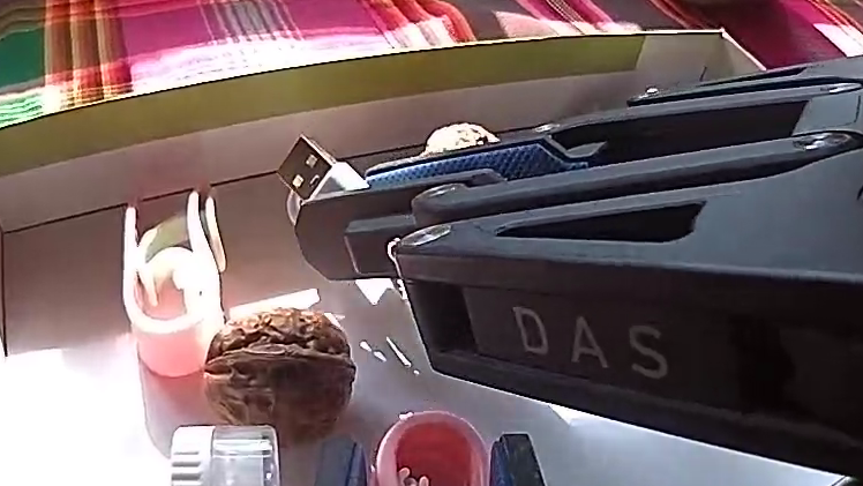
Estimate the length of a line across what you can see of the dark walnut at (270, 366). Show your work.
Actual size ≈ 2.9 cm
Endpoints: (209, 349), (351, 390)
Size in pixels = √((351 − 209)² + (390 − 349)²) = 148 px
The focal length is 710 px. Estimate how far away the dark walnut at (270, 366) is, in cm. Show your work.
Distance = focal length × actual size ÷ size in pixels = 710 × 2.9 ÷ 148 = 13.9 cm
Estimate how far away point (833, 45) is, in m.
0.34
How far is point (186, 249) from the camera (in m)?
0.15
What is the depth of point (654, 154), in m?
0.13
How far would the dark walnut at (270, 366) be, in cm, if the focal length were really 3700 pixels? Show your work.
Distance = focal length × actual size ÷ size in pixels = 3700 × 2.9 ÷ 148 = 72.5 cm
